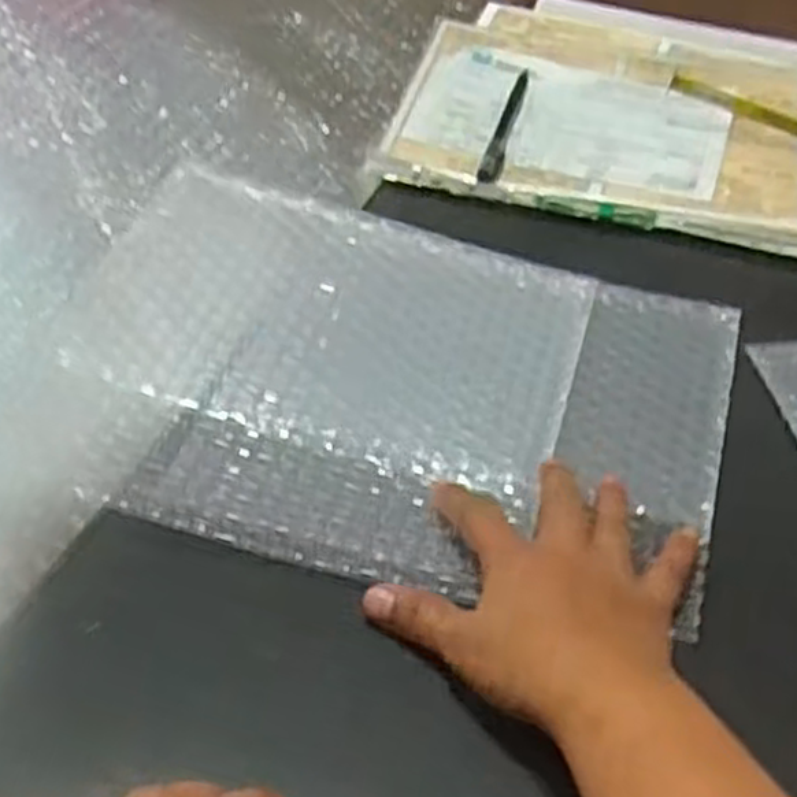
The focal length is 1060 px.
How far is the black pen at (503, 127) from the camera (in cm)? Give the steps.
Opposite edges: (529, 71), (484, 183)
Actual size across the line of sight ≈ 8.5 cm
Apparent size = √((529 - 484)² + (183 - 71)²) = 121 px
Distance from the camera = focal length × actual size / apparent size = 1060 × 8.5 / 121 = 74.5 cm
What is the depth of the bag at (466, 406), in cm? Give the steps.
Opposite edges: (209, 381), (717, 494)
Actual size across the line of sight ≈ 26.6 cm
Apparent size = √((717 - 209)² + (494 - 381)²) = 520 px
Distance from the camera = focal length × actual size / apparent size = 1060 × 26.6 / 520 = 54.2 cm
